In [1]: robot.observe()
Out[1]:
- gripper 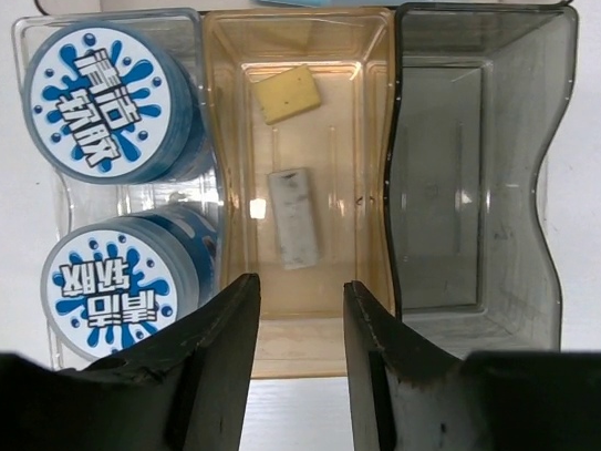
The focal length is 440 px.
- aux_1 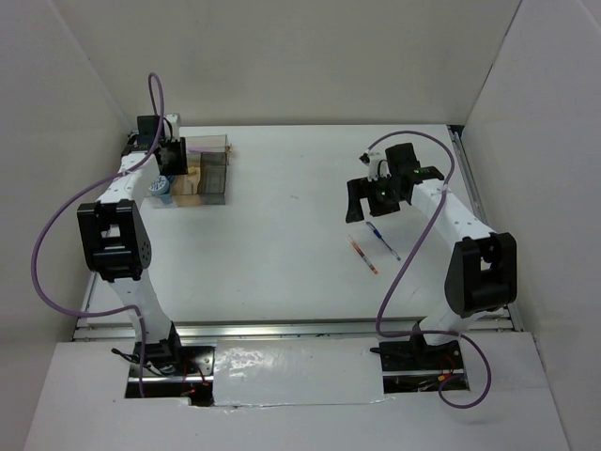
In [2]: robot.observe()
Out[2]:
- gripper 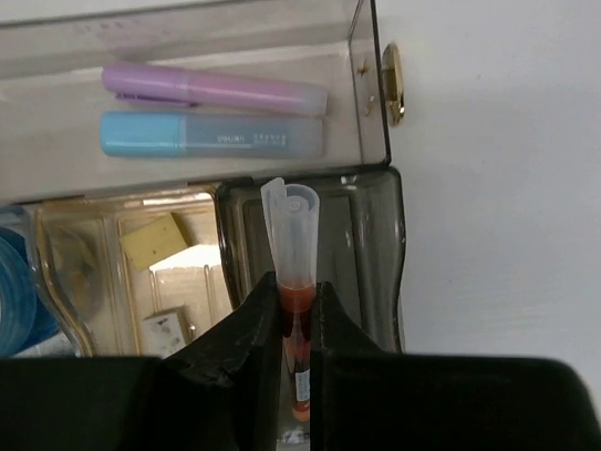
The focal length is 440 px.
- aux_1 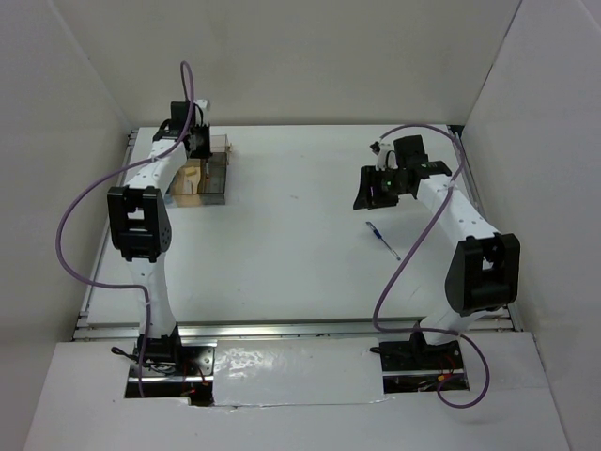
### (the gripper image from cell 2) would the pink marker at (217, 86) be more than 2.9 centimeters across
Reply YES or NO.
NO

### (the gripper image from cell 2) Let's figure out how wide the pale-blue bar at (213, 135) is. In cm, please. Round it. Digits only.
2

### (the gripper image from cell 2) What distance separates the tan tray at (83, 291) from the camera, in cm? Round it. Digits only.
23

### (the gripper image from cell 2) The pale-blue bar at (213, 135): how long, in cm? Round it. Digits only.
12

